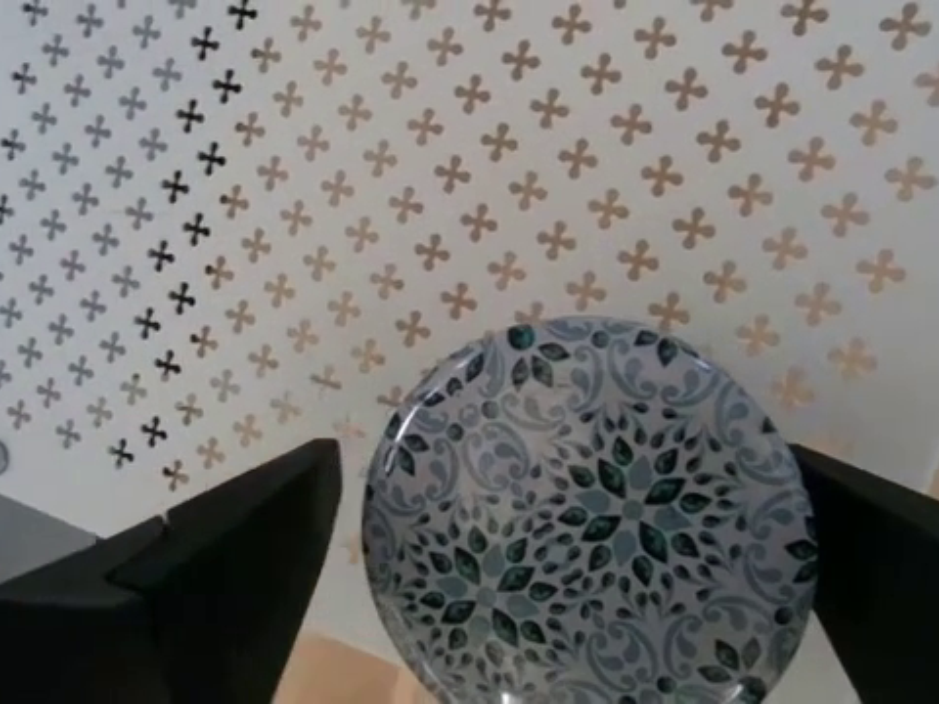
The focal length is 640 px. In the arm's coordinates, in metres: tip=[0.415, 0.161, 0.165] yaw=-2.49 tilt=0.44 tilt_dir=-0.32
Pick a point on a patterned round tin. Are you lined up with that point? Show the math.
Patterned round tin: pixel (589, 513)
Spot straight below the gripper: (551, 468)
Error right in the picture: about 0.009 m
Error up in the picture: about -0.001 m
Picture right, in the arm's axes = (cos(yaw), sin(yaw)) = (cos(-2.49), sin(-2.49)) = (-0.795, -0.606)
Picture up, in the arm's axes = (-sin(yaw), cos(yaw)) = (0.606, -0.795)
Move = error right * picture right + error up * picture up = 0.009 * (-0.795, -0.606) + (-0.001) * (0.606, -0.795) = (-0.008, -0.005) m
Target = tip + move = (0.415, 0.161) + (-0.008, -0.005) = (0.407, 0.156) m
Length of the move = sqrt((-0.008)^2 + (-0.005)^2) = 0.009 m
Lined up (within 0.02 m)? 0.009 < 0.02, so yes
